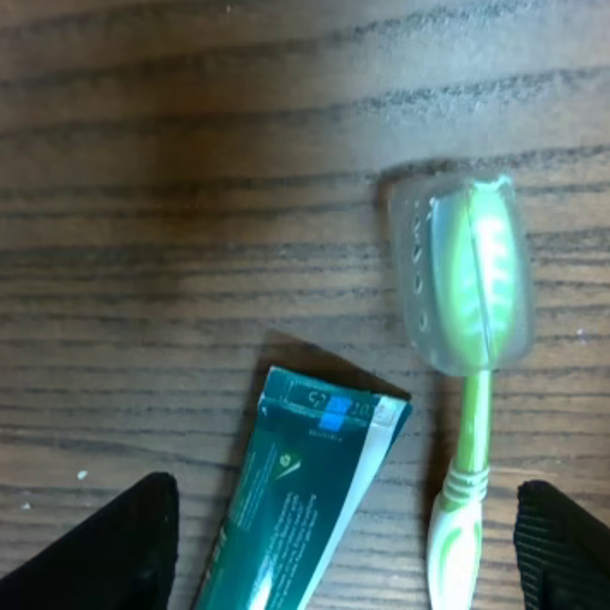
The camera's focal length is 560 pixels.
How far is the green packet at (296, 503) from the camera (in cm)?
12.6
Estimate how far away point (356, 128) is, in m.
0.107
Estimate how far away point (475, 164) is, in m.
0.111
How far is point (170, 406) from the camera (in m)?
0.123
